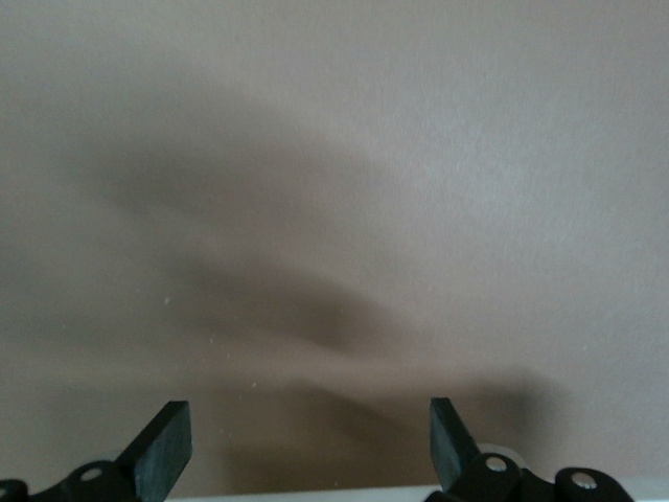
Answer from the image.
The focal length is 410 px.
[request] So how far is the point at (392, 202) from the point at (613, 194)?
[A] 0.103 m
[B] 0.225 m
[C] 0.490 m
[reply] [A] 0.103 m
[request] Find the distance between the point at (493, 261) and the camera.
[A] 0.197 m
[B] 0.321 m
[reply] [A] 0.197 m
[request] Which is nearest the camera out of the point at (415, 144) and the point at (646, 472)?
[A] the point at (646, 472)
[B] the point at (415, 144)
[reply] [B] the point at (415, 144)
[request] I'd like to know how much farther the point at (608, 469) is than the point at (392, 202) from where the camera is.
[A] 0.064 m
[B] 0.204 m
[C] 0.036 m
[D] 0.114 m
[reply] [C] 0.036 m
